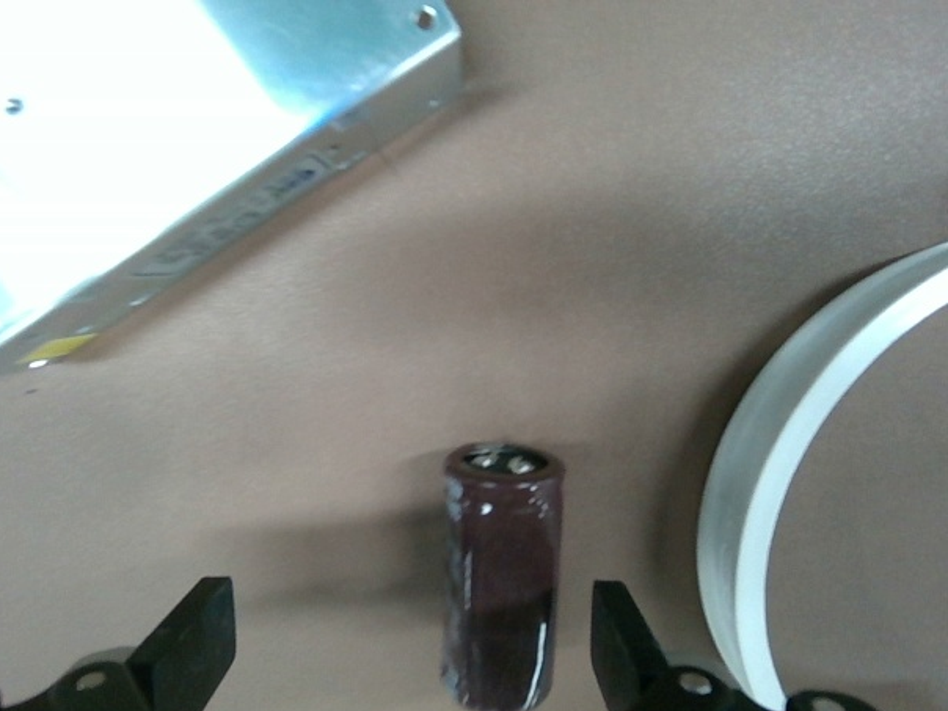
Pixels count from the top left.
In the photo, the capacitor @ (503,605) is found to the right of the gripper.
